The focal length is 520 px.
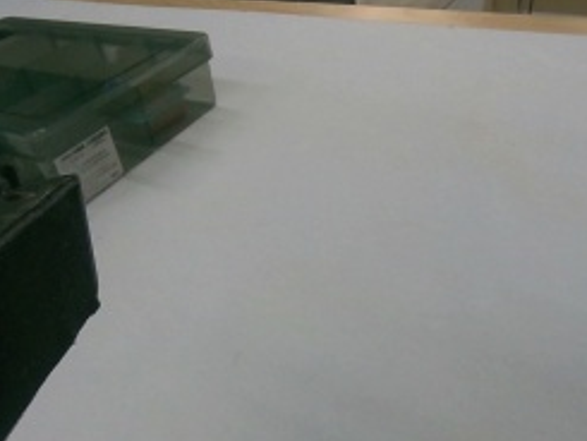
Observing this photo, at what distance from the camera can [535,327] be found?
0.577 ft

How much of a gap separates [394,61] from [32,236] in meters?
0.34

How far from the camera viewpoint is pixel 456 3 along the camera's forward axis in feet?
8.30

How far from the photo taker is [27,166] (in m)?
0.26

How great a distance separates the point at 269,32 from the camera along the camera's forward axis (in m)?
0.45

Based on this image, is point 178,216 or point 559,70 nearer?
point 178,216

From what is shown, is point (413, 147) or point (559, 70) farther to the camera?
point (559, 70)

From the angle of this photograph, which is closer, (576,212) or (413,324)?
(413,324)

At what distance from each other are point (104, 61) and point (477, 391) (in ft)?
0.93

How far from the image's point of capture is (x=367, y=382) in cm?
16.9

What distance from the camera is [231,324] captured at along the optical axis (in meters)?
0.20

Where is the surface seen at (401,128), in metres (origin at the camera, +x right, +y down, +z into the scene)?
(0.062, -0.053, 0.295)

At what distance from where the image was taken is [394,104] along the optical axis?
12.54 inches

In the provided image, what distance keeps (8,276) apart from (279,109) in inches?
10.95

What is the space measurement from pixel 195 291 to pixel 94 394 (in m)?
0.05

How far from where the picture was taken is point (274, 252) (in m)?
0.23

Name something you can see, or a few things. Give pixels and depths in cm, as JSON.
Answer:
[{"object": "box", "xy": [25, 82], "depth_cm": 31.4}]

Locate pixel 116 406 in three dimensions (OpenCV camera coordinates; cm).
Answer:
(-5.8, 6.1, 17.6)
